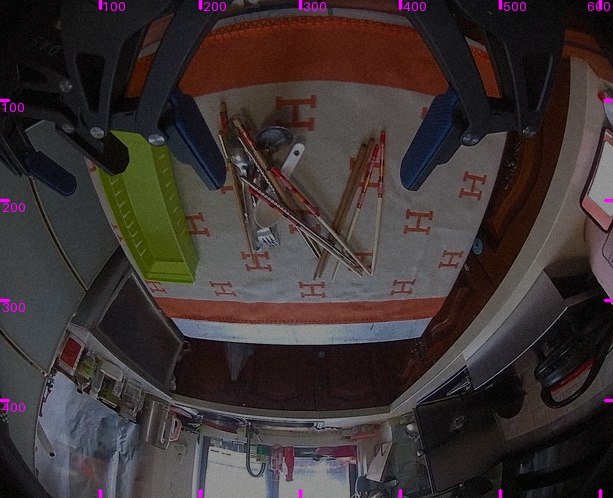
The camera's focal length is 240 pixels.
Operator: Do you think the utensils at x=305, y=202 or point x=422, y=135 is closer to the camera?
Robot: Point x=422, y=135
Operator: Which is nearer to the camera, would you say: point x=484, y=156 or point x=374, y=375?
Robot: Point x=484, y=156
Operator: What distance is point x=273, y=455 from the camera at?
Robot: 43.5 inches
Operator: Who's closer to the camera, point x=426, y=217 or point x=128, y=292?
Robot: Point x=426, y=217
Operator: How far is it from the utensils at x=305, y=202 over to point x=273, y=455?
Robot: 62.7 inches
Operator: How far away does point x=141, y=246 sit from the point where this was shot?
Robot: 13.4 inches
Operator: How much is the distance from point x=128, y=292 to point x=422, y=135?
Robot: 39.0 inches
